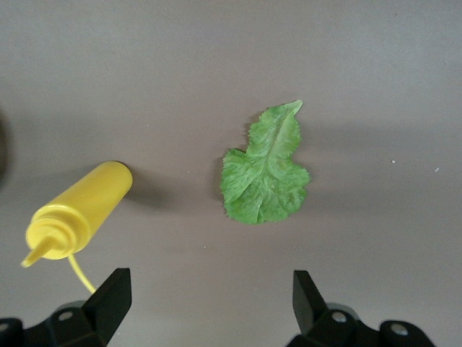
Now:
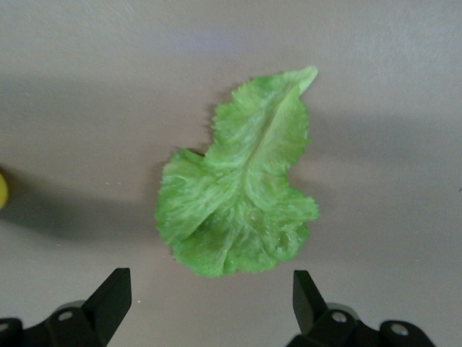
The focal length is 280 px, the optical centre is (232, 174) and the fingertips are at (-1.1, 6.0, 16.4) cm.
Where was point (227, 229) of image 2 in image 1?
[258, 193]
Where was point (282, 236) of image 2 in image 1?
[290, 196]
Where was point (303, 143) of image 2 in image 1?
[298, 140]
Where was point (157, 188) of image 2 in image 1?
[220, 171]
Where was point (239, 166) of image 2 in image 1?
[264, 156]
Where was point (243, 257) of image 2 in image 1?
[268, 211]
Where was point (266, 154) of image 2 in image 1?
[278, 147]
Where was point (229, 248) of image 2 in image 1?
[260, 205]
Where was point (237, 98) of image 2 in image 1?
[261, 119]
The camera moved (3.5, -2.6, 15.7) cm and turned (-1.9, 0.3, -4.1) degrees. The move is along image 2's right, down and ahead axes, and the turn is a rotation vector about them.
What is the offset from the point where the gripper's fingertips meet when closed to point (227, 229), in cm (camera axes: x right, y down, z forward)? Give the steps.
Same point in image 1: (258, 193)
Lens distortion: small
Without the rotation = (258, 193) rotated by (1.9, -0.3, 4.1) degrees = (255, 185)
Disparity in y = 185 - 229 = -44 px
Pixels from centre = 185 - 174 = 11 px
Depth = (focal length * move down - pixels from centre * move ahead) / disparity = (280 * (-2.6) - 11 * 15.7) / (-44) = (-728 - 172.7) / (-44) = -900.7 / (-44) = 20.5 cm
Right of the camera = (x - centre x) * depth / focal length = (227 - 232) * 20.5 / 280 = -0.4 cm
Down from the camera = (y - centre y) * depth / focal length = (229 - 174) * 20.5 / 280 = 4.0 cm
Offset = (right, down, depth) - fingertips = (-0.4, 4.0, 20.5) - (-1.1, 6.0, 16.4) = (0.7, -2.0, 4.1) cm
Would the fingertips close on that exact spot? no
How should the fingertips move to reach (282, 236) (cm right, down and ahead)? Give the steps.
Same point in image 1: (290, 196)
Lens distortion: small
Without the rotation = (290, 196) rotated by (1.9, -0.3, 4.1) degrees = (287, 191)
Disparity in y = 191 - 236 = -45 px
Pixels from centre = 191 - 174 = 17 px
Depth = (focal length * move down - pixels from centre * move ahead) / disparity = (280 * (-2.6) - 17 * 15.7) / (-45) = (-728 - 266.9) / (-45) = -994.9 / (-45) = 22.1 cm
Right of the camera = (x - centre x) * depth / focal length = (282 - 232) * 22.1 / 280 = 3.9 cm
Down from the camera = (y - centre y) * depth / focal length = (236 - 174) * 22.1 / 280 = 4.9 cm
Offset = (right, down, depth) - fingertips = (3.9, 4.9, 22.1) - (-1.1, 6.0, 16.4) = (5.0, -1.1, 5.7) cm
Would the fingertips close on that exact spot? no
